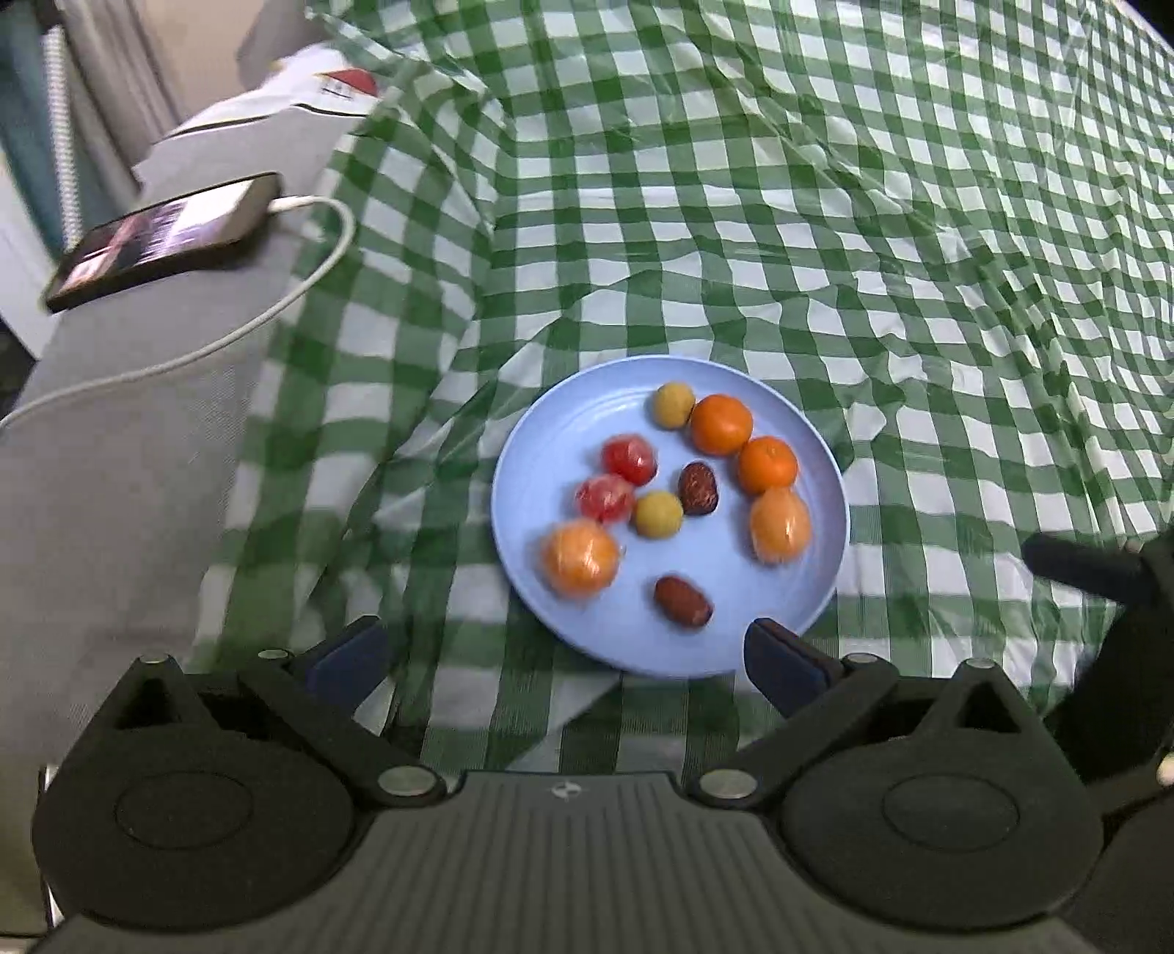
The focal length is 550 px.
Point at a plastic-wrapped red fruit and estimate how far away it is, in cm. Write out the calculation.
Pixel: (629, 455)
Endpoints: (604, 444), (656, 470)
Span in pixels = sqrt((656 - 604)^2 + (470 - 444)^2) = 58 px
True span ≈ 3.3 cm
Depth = focal length * true span / span in pixels = 550 * 3.3 / 58 = 31.3 cm
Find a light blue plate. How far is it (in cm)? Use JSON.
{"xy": [552, 448], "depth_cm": 32.0}
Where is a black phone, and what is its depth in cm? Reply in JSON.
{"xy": [210, 227], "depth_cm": 21.5}
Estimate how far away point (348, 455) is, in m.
0.226
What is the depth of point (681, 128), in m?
0.463
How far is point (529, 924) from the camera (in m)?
0.038
